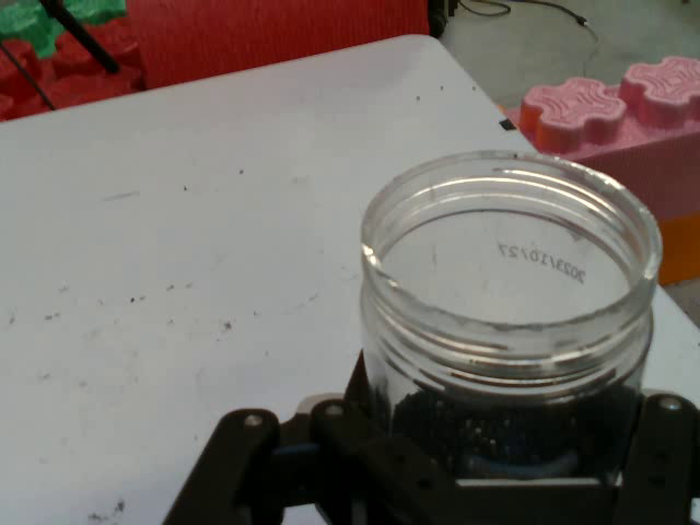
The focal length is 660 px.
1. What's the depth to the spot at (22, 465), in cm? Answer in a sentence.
In camera coordinates, the spot at (22, 465) has a depth of 33.2 centimetres.
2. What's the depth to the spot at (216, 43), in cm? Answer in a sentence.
In camera coordinates, the spot at (216, 43) has a depth of 66.5 centimetres.
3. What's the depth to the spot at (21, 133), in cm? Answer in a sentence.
In camera coordinates, the spot at (21, 133) has a depth of 59.4 centimetres.
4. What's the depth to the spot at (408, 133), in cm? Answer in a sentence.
In camera coordinates, the spot at (408, 133) has a depth of 51.9 centimetres.
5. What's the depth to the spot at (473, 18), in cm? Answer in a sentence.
In camera coordinates, the spot at (473, 18) has a depth of 200.8 centimetres.
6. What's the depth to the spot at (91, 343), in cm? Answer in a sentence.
In camera coordinates, the spot at (91, 343) has a depth of 39.0 centimetres.
